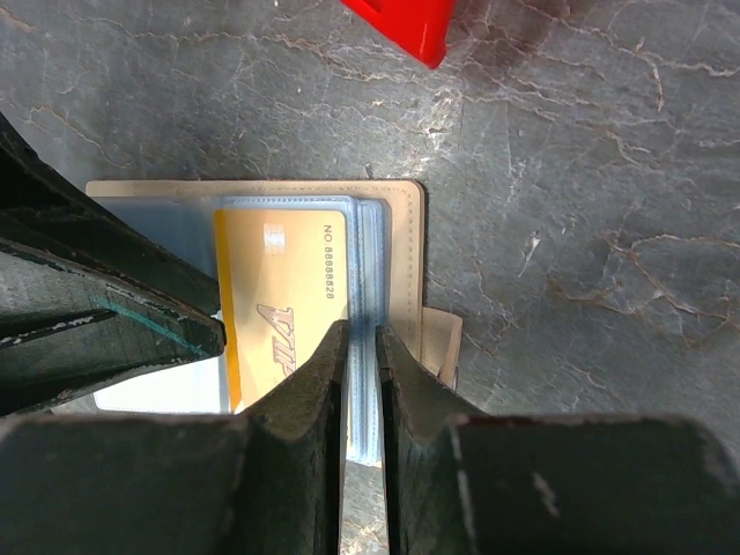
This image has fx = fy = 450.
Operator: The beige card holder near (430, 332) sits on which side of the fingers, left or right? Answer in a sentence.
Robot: Horizontally, the beige card holder near (430, 332) is offset from the gripper to the right.
